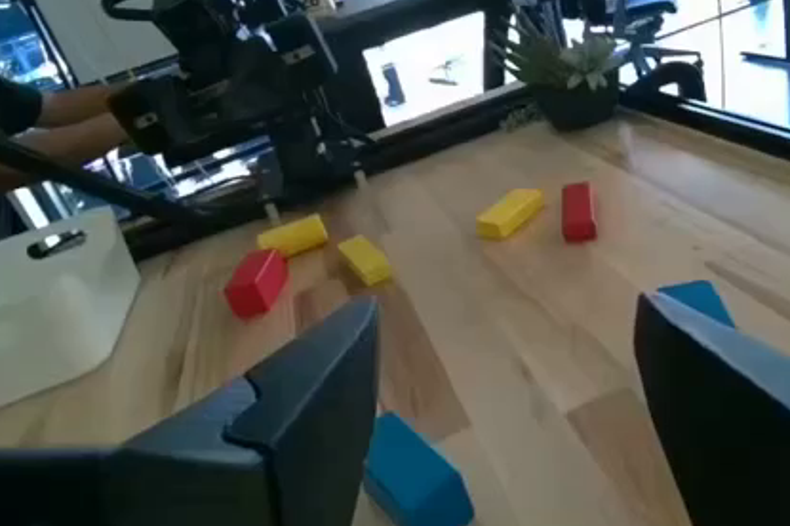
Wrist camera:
**From the camera's view, which side of the red block seen at column 261, row 275 should you push, left or right, to slide it toward the blue block seen at column 414, row 481?**
left

**Which direction should the yellow block seen at column 518, row 204 be pushed, away from the camera or toward the camera, so it ends up the same distance from the lens as the blue block seen at column 414, row 481?**
toward the camera

**Reading the photo as a north-up map, which of the blue block seen at column 414, row 481 or the yellow block seen at column 518, row 204 would you reach first when walking in from its northern edge?**
the yellow block

**Suppose I flip the picture like a mirror. Where does the yellow block seen at column 518, row 204 land relative to the red block seen at column 261, row 275: left or right?**
left

**Sweeping a ruler's edge top-to-bottom across the picture, which object does it meet first, the red block seen at column 261, row 275 or the blue block seen at column 414, row 481?**
the red block

**Does the red block seen at column 261, row 275 fall short of being as far from the camera as the blue block seen at column 414, row 481?**
no

